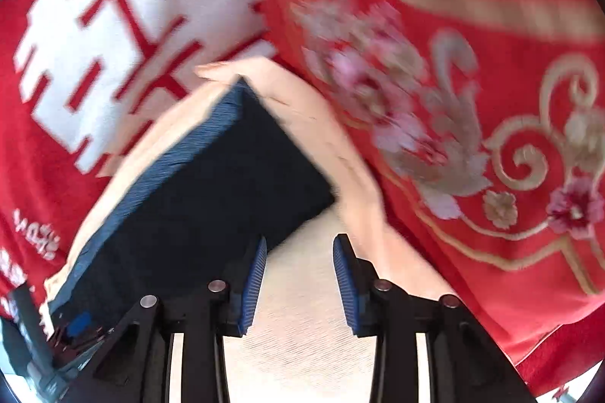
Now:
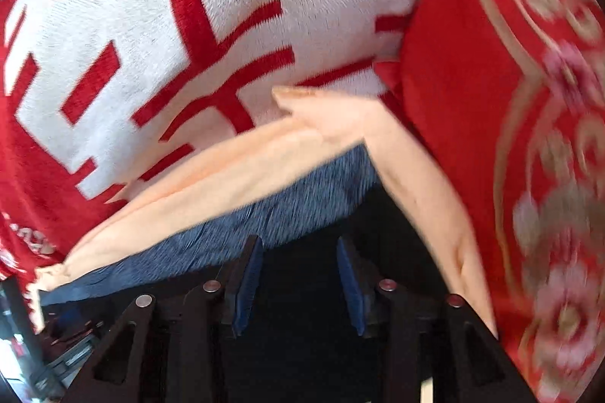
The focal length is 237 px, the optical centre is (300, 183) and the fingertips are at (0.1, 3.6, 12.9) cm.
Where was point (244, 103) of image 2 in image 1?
[179, 79]
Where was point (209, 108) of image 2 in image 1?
[158, 87]
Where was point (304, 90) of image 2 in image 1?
[217, 63]
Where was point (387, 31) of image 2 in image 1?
[264, 10]
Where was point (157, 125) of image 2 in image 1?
[129, 102]
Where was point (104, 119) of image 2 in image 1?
[95, 104]
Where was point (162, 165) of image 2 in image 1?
[134, 140]
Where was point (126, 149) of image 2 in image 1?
[110, 123]
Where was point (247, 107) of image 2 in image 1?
[182, 82]
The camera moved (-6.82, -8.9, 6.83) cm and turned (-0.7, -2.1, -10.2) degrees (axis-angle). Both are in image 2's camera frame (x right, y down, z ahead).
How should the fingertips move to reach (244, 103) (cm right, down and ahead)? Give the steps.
In image 1: (179, 79)
Lens distortion: too large to triangulate
Depth ~ 17.8 cm
Right of the camera ~ -4.5 cm
Down from the camera ~ -6.5 cm
From the fingertips = (right, down, depth) - fingertips = (-4.5, -6.5, 17.8) - (0.1, 3.6, 12.9) = (-4.6, -10.1, 4.9) cm
Between the fingers? no
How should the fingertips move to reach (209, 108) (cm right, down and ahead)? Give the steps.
In image 1: (158, 87)
Lens distortion: too large to triangulate
Depth ~ 16.7 cm
Right of the camera ~ -7.0 cm
Down from the camera ~ -5.9 cm
From the fingertips = (right, down, depth) - fingertips = (-7.0, -5.9, 16.7) - (0.1, 3.6, 12.9) = (-7.1, -9.5, 3.8) cm
Between the fingers? no
